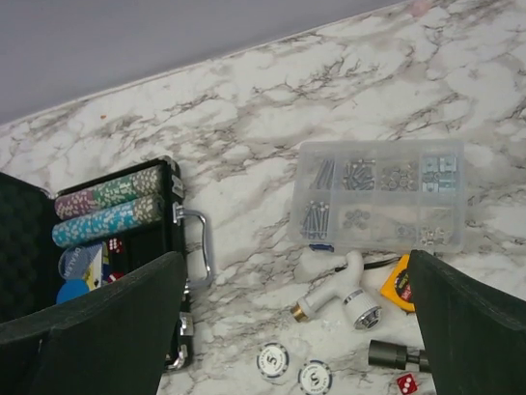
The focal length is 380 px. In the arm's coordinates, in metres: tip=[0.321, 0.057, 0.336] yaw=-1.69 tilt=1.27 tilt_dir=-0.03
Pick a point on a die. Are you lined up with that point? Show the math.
Die: at (406, 383)
Where the gripper would land, going straight down: (378, 326)
Gap right in the image ~ 0.026 m
Gap up in the image ~ -0.060 m
Image right, in the arm's axes = (cos(yaw), sin(yaw)) = (cos(-1.69), sin(-1.69)) = (-0.119, -0.993)
Image up, in the arm's axes = (-sin(yaw), cos(yaw)) = (0.993, -0.119)
Move = gap right * image right + gap up * image up = 0.026 * (-0.119, -0.993) + (-0.060) * (0.993, -0.119) = (-0.063, -0.019) m
Goal = tip + move = (0.321, 0.057) + (-0.063, -0.019) = (0.258, 0.038) m
Length of the move = sqrt((-0.063)**2 + (-0.019)**2) = 0.066 m
Lined up (within 0.02 m)? 0.066 >= 0.02, so no
